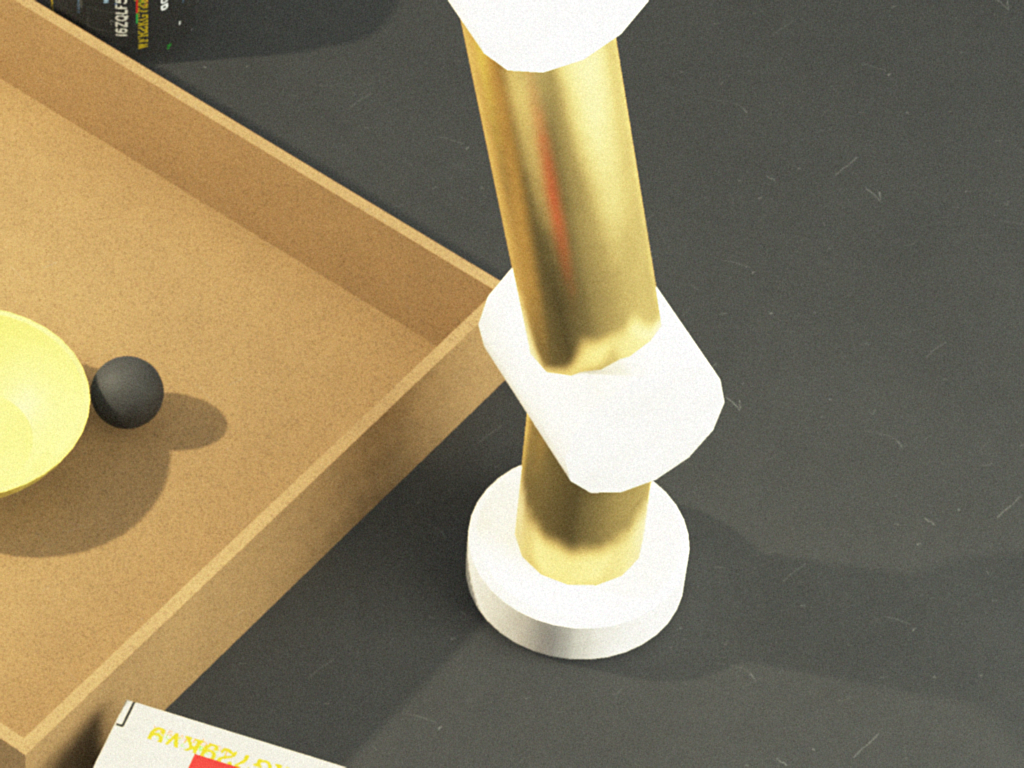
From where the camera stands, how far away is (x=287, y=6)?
2513 mm

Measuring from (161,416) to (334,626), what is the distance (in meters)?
0.169

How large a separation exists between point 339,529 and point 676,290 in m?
0.267

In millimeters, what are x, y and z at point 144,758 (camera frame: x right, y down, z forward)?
(-181, 185, 2072)

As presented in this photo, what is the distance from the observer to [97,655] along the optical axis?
7.176ft

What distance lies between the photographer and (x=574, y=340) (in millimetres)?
2041

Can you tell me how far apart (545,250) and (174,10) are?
1.775 ft

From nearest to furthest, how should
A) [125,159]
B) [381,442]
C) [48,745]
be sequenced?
[48,745] → [381,442] → [125,159]

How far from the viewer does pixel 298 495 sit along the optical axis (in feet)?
7.131

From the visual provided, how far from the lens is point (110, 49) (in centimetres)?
237.5

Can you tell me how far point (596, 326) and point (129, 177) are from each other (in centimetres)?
46.9

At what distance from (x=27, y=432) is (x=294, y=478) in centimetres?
14.7

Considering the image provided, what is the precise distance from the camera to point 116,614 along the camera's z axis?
2205 millimetres

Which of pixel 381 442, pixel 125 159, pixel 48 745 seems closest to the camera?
pixel 48 745

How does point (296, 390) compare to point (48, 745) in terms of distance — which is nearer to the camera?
point (48, 745)

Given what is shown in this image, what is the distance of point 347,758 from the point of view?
215.8 centimetres

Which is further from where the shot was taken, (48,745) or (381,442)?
(381,442)

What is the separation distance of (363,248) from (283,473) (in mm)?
141

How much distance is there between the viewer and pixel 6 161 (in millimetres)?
2412

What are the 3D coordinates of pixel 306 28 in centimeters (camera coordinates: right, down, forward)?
(-12.2, -21.2, 250.2)

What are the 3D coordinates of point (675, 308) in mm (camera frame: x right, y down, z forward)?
(92, -43, 2375)

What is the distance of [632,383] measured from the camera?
2.052m
